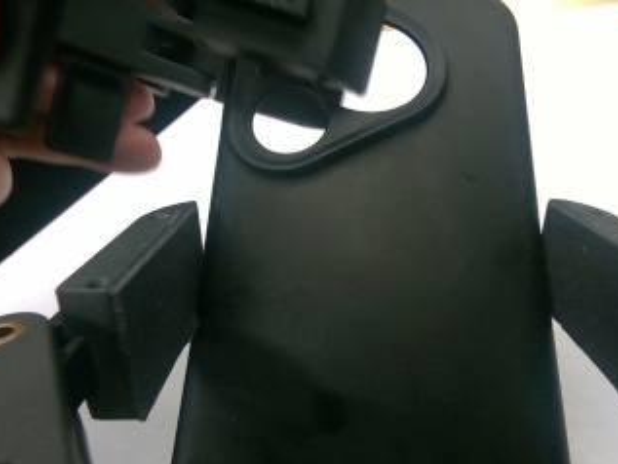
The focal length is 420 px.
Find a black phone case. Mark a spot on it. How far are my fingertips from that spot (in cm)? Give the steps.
Where the fingertips would meet: at (373, 266), depth ≈ 11.2 cm
Black phone case: at (373, 359), depth ≈ 8.1 cm
Ahead = object depth - fingertip depth = 8.1 - 11.2 = -3.1 cm
Right of the fingertips ≈ -0.3 cm
Down from the fingertips ≈ 1.6 cm
Total distance = √(ahead² + right² + down²) = √((-3.1)² + (-0.3)² + 1.6²) = 3.5 cm
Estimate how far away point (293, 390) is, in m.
0.080
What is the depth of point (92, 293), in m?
0.061
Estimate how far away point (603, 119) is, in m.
0.240
